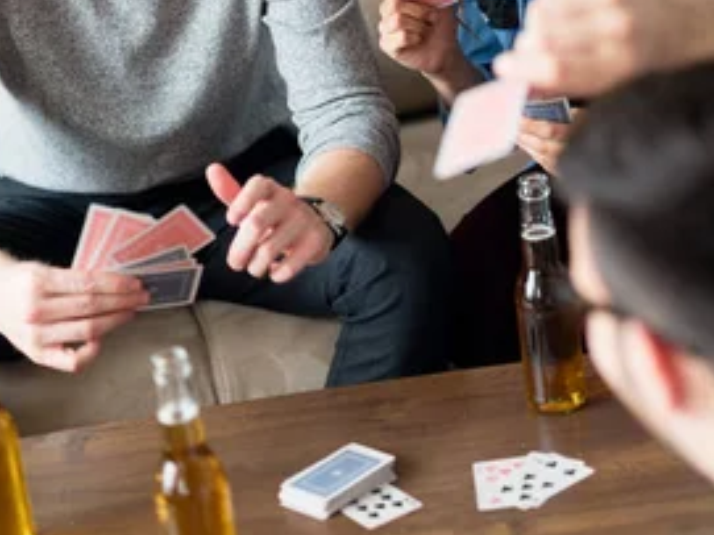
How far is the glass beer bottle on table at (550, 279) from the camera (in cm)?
214.1
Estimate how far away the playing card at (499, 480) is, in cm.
199.7
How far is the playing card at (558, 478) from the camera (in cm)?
199.1
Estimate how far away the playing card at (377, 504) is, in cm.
198.1
